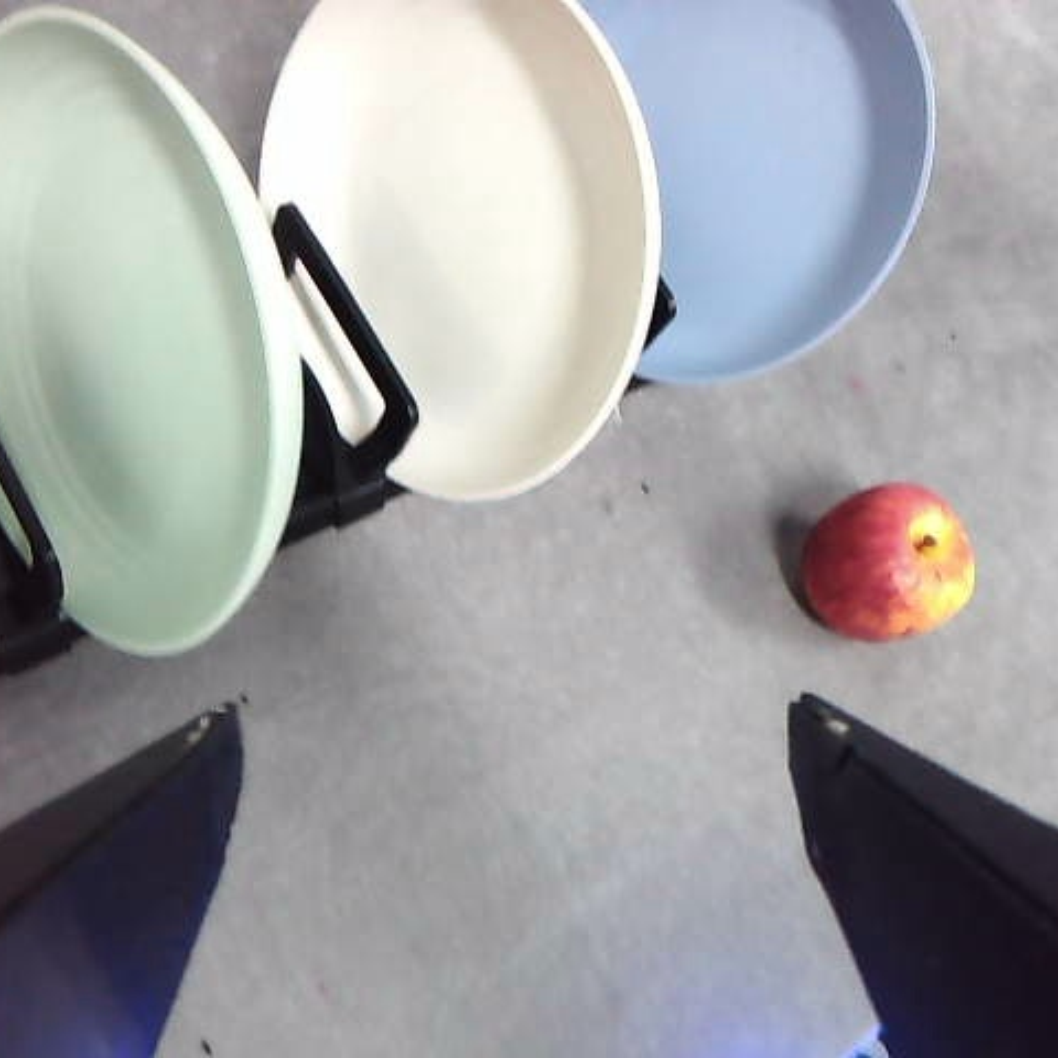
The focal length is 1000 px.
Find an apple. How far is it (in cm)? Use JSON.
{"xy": [889, 560], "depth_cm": 45.1}
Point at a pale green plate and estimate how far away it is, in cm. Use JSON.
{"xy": [115, 309], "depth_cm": 33.6}
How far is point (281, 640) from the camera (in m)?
0.410
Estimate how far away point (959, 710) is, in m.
0.505
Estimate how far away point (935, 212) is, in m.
0.641
